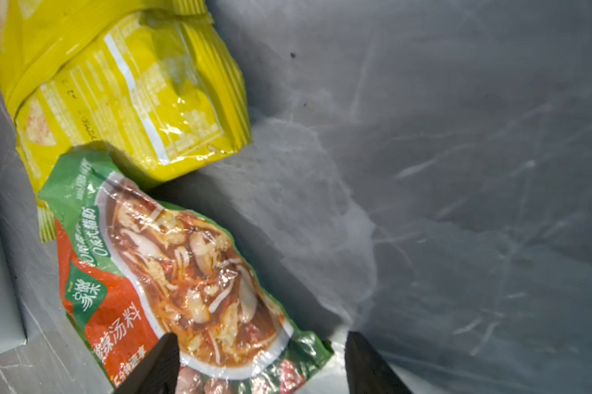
Could the gripper sweep through the whole left half of the photo and hit the green packet seen at (156, 274)?
=> yes
Compared with the spot now at the image centre, does the yellow packet seen at (117, 72) slip out of the picture later or earlier when the camera turns right?
=> earlier
If you rotated this photo by 180 degrees, would the green packet seen at (156, 274) be the higher of the two, compared with the yellow packet seen at (117, 72)?
=> yes
